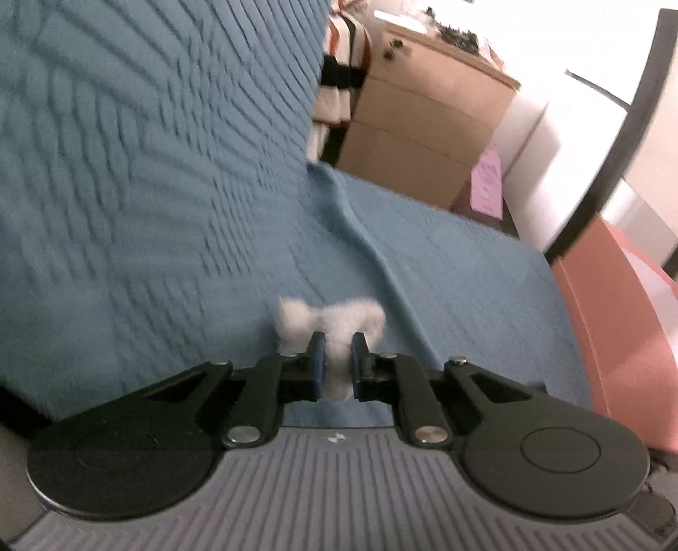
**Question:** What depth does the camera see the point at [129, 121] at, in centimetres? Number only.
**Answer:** 8.2

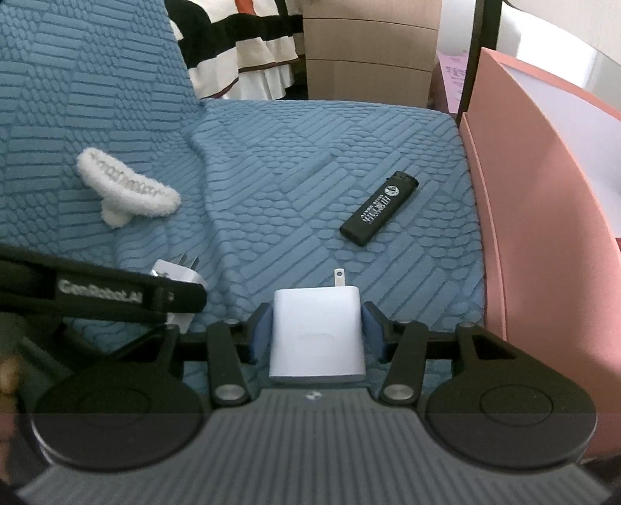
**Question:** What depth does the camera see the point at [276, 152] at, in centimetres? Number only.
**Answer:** 29.5

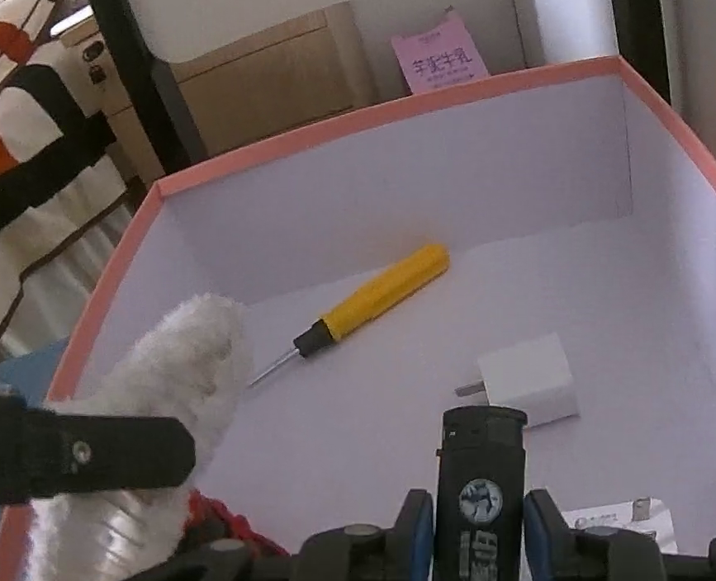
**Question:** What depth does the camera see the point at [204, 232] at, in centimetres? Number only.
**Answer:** 41.0

